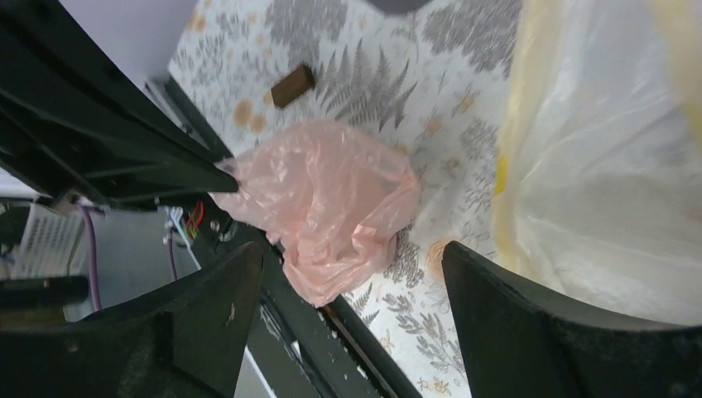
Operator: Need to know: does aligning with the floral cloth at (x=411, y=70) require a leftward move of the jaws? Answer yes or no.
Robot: No.
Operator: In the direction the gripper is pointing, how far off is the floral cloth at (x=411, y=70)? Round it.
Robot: 10in ahead.
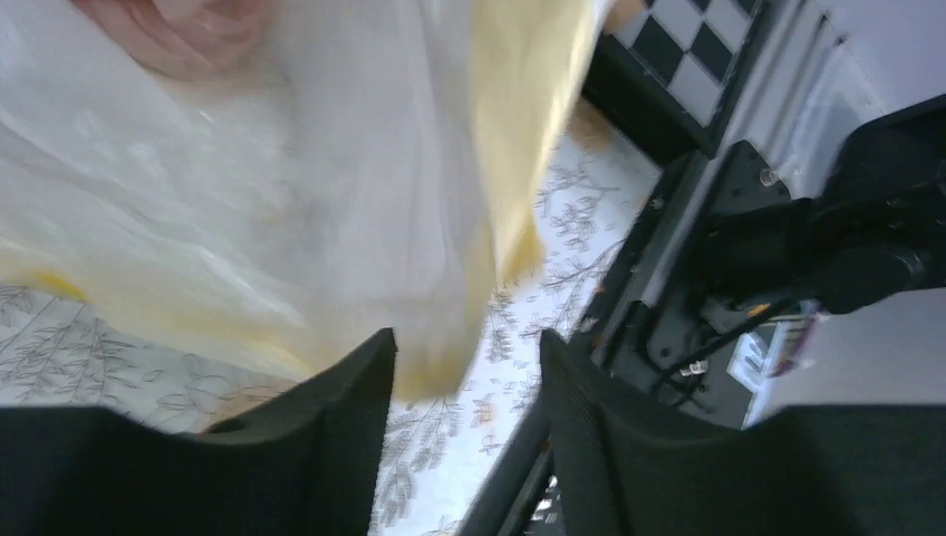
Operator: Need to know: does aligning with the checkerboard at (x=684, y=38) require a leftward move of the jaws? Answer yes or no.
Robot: No.
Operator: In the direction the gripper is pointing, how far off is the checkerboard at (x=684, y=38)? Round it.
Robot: 9in ahead.
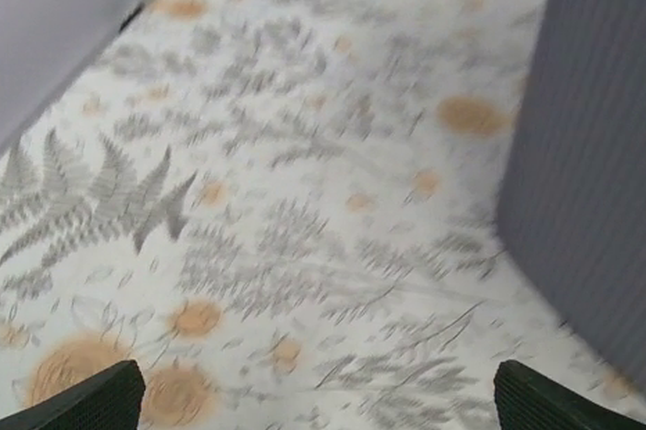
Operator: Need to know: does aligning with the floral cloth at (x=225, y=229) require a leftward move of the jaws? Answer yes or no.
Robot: Yes.
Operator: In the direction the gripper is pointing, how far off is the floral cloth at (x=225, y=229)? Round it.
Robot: 5in ahead.
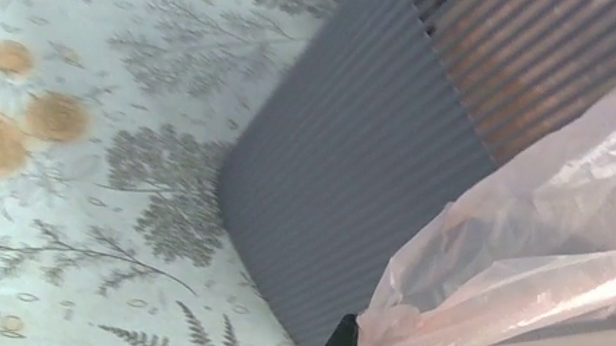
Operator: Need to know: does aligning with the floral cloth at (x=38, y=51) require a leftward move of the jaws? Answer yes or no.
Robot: Yes.
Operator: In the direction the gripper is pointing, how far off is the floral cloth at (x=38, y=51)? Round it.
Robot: 8in ahead.
